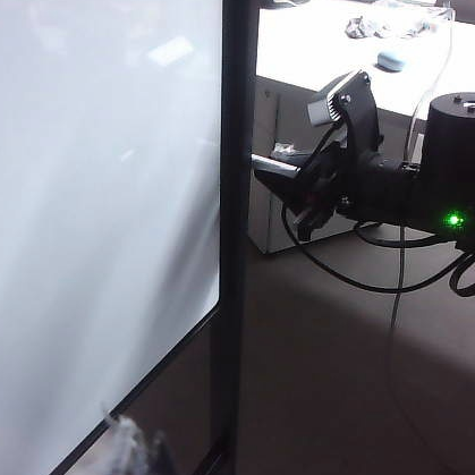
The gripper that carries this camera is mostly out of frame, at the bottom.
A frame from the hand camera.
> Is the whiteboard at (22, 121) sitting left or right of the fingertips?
left
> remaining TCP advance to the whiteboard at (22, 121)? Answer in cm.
~23.6 cm
